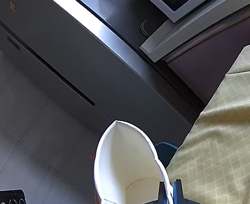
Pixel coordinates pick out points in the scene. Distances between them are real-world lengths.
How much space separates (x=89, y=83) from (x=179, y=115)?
1.542 feet

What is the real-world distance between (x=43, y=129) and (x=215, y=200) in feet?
4.764

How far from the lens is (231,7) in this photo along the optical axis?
16.51 inches

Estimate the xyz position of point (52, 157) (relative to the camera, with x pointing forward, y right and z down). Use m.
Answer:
(1.380, -0.571, 0.386)

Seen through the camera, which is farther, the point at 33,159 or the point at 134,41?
the point at 33,159

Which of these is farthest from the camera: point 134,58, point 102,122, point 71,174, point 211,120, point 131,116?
point 71,174

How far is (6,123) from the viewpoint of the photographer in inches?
51.52

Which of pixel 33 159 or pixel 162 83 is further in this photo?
pixel 33 159

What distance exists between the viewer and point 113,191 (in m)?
0.122

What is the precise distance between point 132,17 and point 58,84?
0.638m

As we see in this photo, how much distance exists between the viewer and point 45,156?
1362mm

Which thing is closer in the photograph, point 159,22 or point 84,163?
point 159,22

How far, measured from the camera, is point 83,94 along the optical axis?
3.667ft

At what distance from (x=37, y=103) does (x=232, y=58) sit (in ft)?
4.492

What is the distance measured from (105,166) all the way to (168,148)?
323 mm

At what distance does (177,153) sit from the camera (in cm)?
27.7

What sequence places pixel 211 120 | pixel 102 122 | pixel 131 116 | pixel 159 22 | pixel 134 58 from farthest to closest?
1. pixel 102 122
2. pixel 131 116
3. pixel 159 22
4. pixel 134 58
5. pixel 211 120

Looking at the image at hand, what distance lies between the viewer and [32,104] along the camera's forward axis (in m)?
1.425

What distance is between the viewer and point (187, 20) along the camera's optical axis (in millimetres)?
622

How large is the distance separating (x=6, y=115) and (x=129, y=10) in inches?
45.80

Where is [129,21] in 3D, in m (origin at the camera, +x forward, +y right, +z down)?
(0.770, 0.005, -0.333)

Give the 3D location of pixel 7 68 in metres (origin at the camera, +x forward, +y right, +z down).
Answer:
(1.395, -0.976, -0.313)

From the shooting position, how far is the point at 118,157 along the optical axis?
5.20 inches
